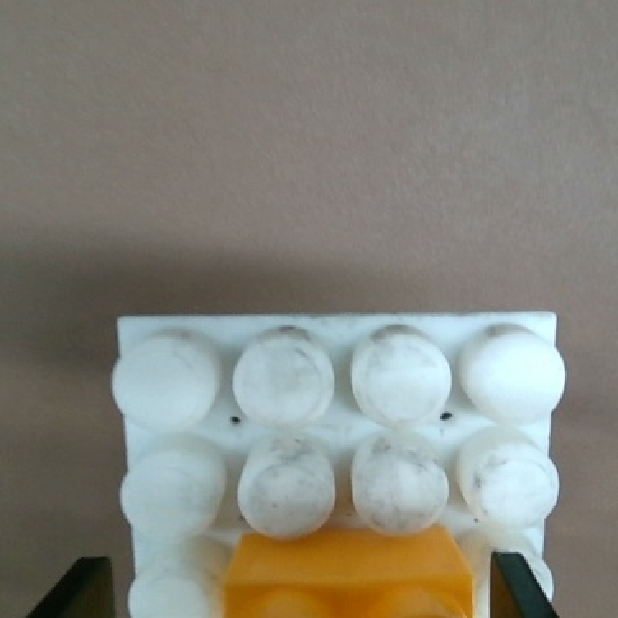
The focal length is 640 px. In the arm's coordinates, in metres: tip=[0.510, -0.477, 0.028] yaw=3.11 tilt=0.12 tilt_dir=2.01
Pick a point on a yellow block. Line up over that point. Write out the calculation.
Yellow block: at (349, 615)
Going straight down, the gripper lands at: (305, 566)
Gap right in the image ≈ 0.010 m
Gap up in the image ≈ -0.005 m
Image right, in the arm's axes = (cos(yaw), sin(yaw)) = (cos(3.11), sin(3.11)) = (-1.000, 0.032)
Image up, in the arm's axes = (-sin(yaw), cos(yaw)) = (-0.032, -1.000)
Move = gap right × image right + gap up × image up = 0.010 × (-1.000, 0.032) + (-0.005) × (-0.032, -1.000) = (-0.010, 0.005) m
Goal = tip + move = (0.510, -0.477) + (-0.010, 0.005) = (0.500, -0.472) m
Distance to move = √((-0.010)² + 0.005²) = 0.011 m
Lined up before the move (within 0.02 m)? 0.011 < 0.02, so yes
